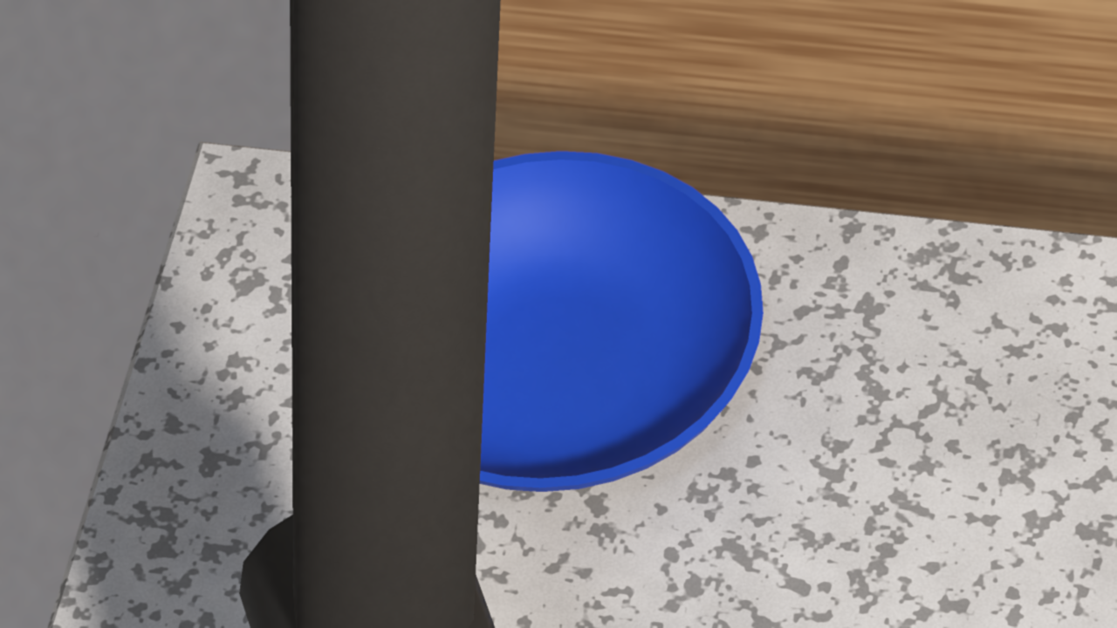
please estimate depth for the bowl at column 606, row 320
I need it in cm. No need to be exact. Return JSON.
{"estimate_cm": 131}

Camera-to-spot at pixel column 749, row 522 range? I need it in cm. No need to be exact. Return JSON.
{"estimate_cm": 127}

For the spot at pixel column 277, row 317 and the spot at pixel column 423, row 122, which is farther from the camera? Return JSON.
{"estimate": "spot at pixel column 277, row 317"}

